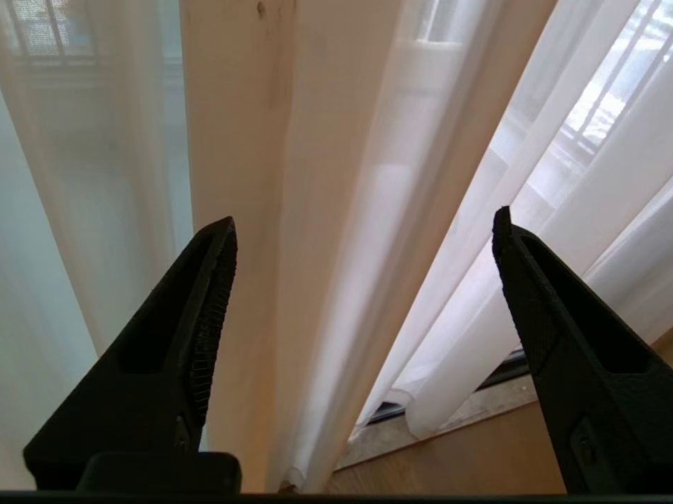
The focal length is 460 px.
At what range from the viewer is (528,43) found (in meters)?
0.300

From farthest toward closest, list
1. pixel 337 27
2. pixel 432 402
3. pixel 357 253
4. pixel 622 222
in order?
pixel 432 402, pixel 622 222, pixel 357 253, pixel 337 27

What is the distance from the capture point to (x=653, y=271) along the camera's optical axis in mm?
1154

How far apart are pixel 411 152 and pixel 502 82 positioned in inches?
3.13

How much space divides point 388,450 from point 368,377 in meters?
0.748

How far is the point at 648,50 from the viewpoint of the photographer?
0.520 m

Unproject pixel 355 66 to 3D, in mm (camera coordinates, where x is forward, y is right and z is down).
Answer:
(318, 13, -129)

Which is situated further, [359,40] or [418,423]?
[418,423]

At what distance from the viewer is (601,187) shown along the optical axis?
630 mm

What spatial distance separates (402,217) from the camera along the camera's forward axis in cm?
40.0

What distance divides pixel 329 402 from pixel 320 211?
14.30 inches

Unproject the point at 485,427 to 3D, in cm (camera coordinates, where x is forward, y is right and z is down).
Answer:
(134.2, 43.9, 51.8)

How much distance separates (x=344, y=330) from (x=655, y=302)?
103.7 centimetres

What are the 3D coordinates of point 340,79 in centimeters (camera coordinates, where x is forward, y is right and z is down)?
(32.4, 0.3, -12.2)

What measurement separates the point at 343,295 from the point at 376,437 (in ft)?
2.929

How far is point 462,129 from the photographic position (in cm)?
33.8

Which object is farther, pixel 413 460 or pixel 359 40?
pixel 413 460

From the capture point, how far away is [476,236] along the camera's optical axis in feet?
2.325

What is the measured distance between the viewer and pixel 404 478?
1.191 meters

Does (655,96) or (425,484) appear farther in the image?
(425,484)

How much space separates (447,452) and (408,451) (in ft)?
0.378

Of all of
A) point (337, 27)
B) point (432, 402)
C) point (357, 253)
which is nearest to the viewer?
point (337, 27)

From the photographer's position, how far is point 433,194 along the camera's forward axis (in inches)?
14.93
